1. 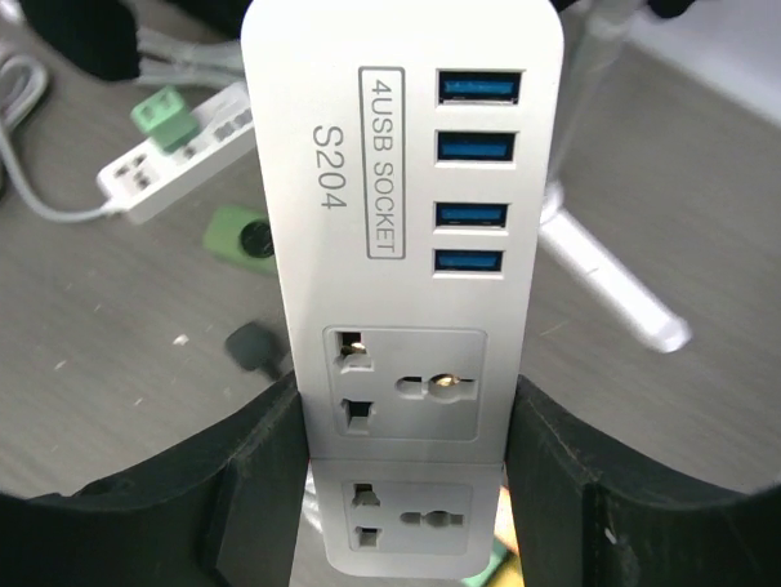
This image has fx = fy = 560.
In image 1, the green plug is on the left.
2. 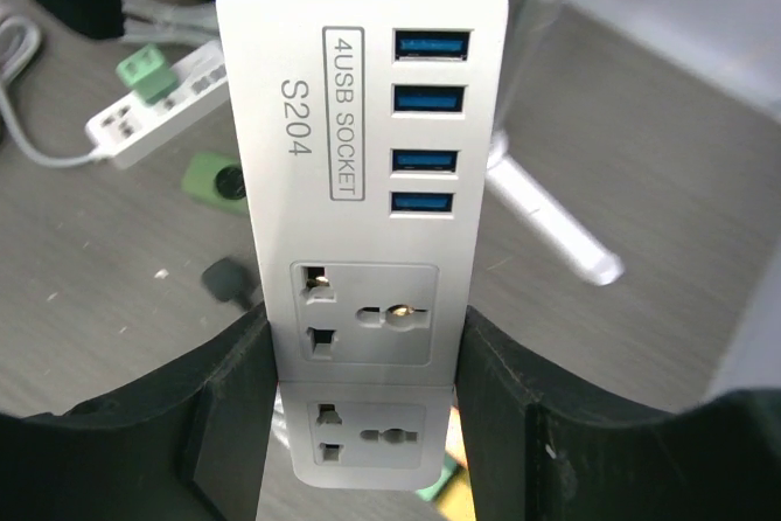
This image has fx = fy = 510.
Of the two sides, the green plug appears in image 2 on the left.
